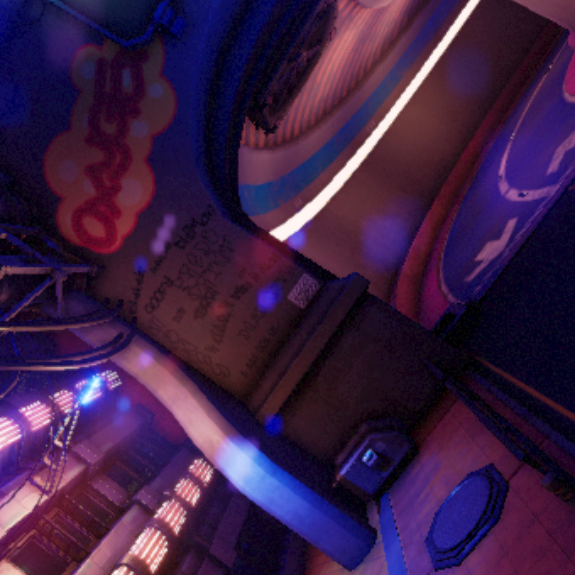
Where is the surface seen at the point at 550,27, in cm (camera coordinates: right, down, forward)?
(2301, -2312, 5600)

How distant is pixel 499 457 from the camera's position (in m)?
10.7

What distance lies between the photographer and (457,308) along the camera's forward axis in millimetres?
20138

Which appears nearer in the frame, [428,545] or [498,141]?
[428,545]

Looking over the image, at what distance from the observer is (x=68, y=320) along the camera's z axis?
43.9ft

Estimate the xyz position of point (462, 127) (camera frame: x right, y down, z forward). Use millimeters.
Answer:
(14681, -13663, 51986)

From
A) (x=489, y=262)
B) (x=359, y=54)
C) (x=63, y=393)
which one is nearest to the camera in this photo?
(x=63, y=393)

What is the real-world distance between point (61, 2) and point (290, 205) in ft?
62.3

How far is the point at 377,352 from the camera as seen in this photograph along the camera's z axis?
53.7 ft

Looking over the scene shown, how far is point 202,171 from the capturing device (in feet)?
57.8

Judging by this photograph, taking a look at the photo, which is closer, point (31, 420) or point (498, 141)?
point (31, 420)

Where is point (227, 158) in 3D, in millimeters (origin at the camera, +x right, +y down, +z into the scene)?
(-2297, -4593, 19869)

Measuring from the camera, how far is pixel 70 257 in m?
16.2

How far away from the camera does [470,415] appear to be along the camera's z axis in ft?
43.7

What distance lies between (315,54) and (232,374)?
17.2m

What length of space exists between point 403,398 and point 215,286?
21.5ft

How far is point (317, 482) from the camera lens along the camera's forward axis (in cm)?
1472

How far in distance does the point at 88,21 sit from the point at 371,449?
14992mm

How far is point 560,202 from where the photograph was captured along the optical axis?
763 inches

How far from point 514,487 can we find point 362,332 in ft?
24.0

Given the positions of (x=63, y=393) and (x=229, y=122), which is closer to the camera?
(x=63, y=393)

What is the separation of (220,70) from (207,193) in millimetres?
5232

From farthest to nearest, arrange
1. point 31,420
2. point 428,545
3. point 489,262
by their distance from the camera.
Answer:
point 489,262
point 31,420
point 428,545
